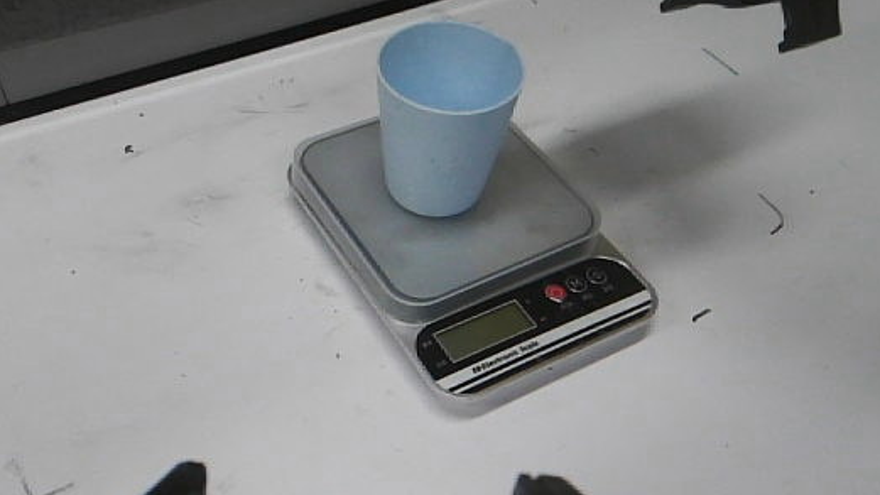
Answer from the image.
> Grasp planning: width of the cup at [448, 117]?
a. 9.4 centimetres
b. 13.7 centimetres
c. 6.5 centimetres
c
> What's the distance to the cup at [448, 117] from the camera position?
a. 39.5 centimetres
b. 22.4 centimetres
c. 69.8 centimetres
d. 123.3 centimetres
a
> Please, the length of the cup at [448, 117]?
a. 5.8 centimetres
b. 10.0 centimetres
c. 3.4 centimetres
b
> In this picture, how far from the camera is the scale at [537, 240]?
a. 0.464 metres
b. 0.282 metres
a
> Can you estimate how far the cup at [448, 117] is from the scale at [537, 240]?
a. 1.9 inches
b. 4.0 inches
b
